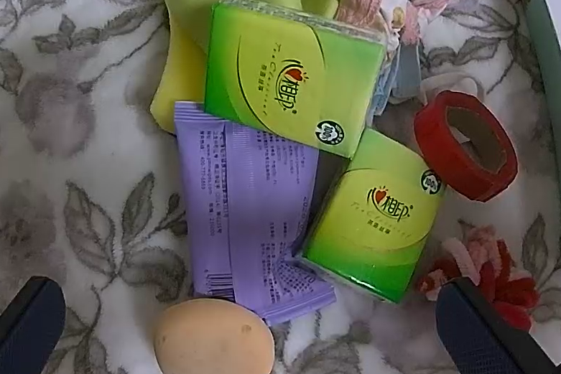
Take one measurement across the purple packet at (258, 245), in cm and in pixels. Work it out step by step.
True size ≈ 8.1 cm
Endpoints: (245, 126), (267, 324)
Apparent size = √((267 − 245)² + (324 − 126)²) = 199 px
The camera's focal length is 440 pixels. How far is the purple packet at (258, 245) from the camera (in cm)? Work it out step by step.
Depth = focal length × true size ÷ apparent size = 440 × 8.1 ÷ 199 = 17.9 cm
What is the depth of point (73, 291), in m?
0.196
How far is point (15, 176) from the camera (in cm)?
22.0
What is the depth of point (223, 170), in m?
0.173
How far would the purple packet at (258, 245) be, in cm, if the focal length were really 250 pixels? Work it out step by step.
Depth = focal length × true size ÷ apparent size = 250 × 8.1 ÷ 199 = 10.2 cm
